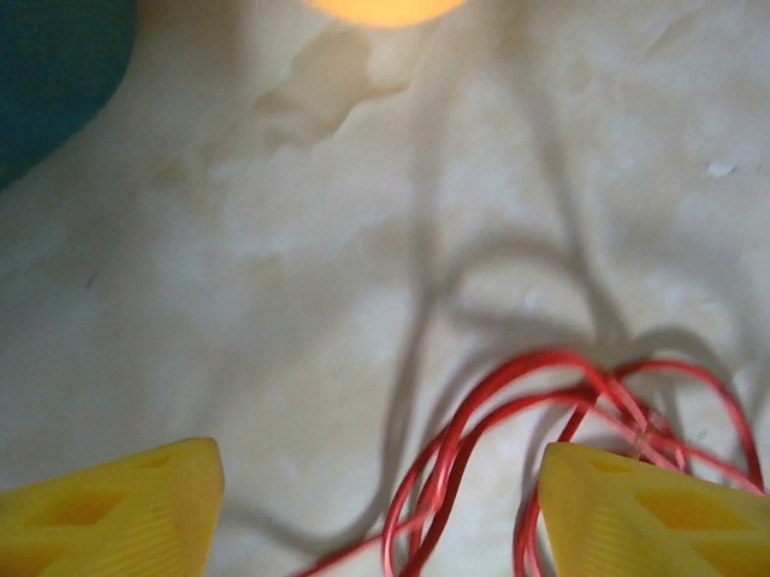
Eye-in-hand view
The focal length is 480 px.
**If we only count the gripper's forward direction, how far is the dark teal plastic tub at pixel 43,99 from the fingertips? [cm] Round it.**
6

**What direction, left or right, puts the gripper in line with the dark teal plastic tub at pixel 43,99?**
left

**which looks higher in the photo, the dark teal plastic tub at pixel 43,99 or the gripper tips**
the dark teal plastic tub at pixel 43,99

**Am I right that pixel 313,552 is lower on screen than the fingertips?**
yes

